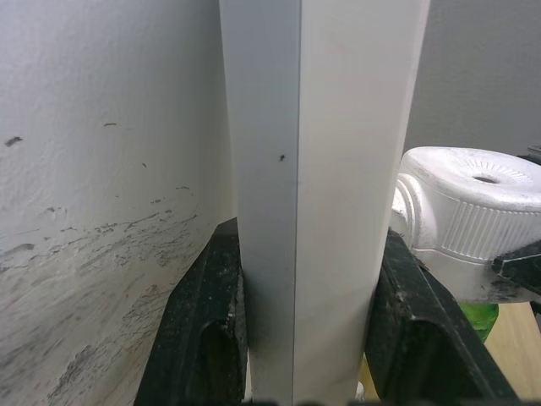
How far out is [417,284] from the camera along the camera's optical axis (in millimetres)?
62

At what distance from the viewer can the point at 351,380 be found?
0.249ft

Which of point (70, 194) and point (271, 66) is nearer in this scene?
point (271, 66)

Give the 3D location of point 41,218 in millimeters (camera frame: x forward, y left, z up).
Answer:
(81, 55, -5)

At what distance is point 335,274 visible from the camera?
0.204ft

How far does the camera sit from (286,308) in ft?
0.21

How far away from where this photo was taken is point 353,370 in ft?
0.24

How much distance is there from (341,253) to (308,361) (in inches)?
1.08

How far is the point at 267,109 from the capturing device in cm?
5.4

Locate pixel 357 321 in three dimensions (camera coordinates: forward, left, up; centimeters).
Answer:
(6.8, -1.9, -2.6)

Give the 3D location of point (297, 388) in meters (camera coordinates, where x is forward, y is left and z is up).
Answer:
(0.075, -0.007, -0.043)

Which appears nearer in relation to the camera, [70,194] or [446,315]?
[446,315]

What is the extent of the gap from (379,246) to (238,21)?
46 millimetres

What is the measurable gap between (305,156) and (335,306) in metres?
0.03

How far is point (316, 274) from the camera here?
6.1 cm

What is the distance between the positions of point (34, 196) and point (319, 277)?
2.69 inches

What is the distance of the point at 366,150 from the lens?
0.06 metres

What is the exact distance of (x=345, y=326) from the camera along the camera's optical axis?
0.07 meters

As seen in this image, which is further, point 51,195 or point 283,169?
point 51,195
